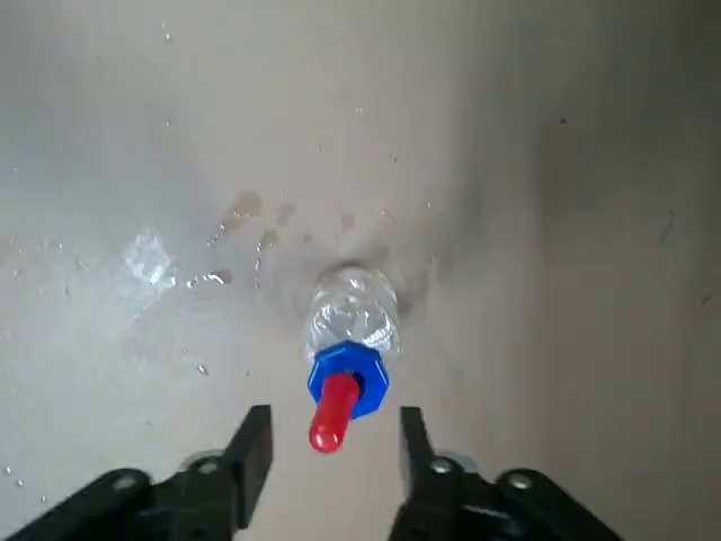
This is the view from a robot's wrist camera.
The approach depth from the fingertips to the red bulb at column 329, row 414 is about 0.9 centimeters.
